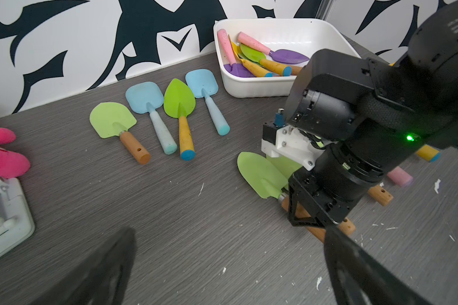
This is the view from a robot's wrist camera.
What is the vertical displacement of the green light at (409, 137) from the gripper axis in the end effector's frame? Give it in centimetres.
up 1.1 centimetres
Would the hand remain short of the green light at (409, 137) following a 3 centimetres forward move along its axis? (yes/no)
yes
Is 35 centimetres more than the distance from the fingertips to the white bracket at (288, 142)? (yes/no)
yes
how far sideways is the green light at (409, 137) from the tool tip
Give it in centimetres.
right 14.8 centimetres
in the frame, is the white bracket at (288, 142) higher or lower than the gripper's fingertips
higher
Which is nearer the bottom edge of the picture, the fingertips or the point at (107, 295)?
the point at (107, 295)
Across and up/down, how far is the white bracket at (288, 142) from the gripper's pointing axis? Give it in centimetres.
right 9.1 centimetres, then down 5.4 centimetres
